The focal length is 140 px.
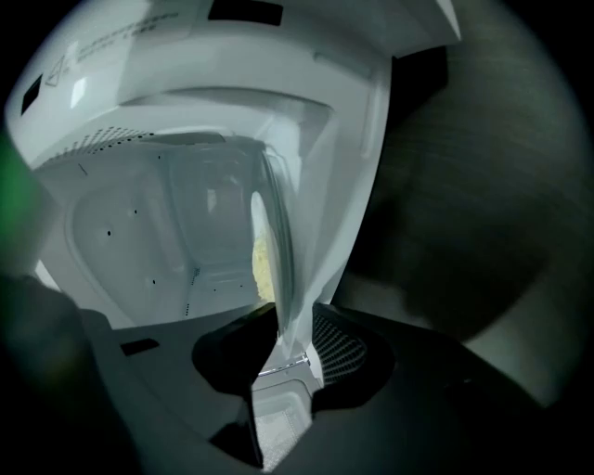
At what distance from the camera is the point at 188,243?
0.269 meters

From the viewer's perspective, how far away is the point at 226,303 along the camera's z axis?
0.260 m

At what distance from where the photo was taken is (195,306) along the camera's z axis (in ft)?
0.763

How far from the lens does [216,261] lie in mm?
315

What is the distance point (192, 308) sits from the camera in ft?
0.743

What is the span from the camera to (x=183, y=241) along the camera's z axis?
257 mm
